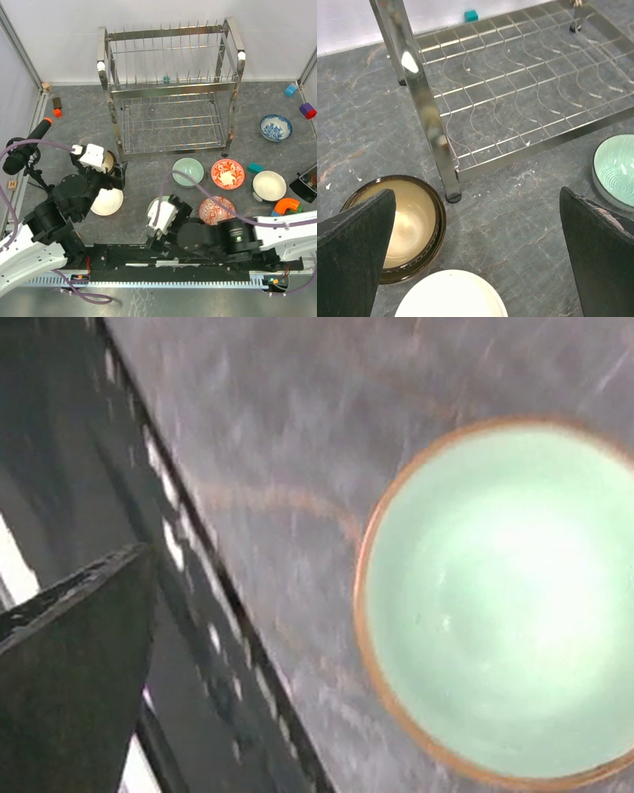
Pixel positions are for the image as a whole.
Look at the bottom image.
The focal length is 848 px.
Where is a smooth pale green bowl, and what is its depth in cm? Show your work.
Location: (503, 601)
Edge pixels: (496, 783), (537, 419)
Size in pixels = sqrt((537 - 496)**2 + (783 - 419)**2) = 366 px
Actual size ~ 12.0 cm
Depth = focal length * actual size / size in pixels = 848 * 12.0 / 366 = 27.8 cm
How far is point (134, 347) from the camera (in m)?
0.334
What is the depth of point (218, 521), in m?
0.324
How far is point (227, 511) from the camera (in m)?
0.325
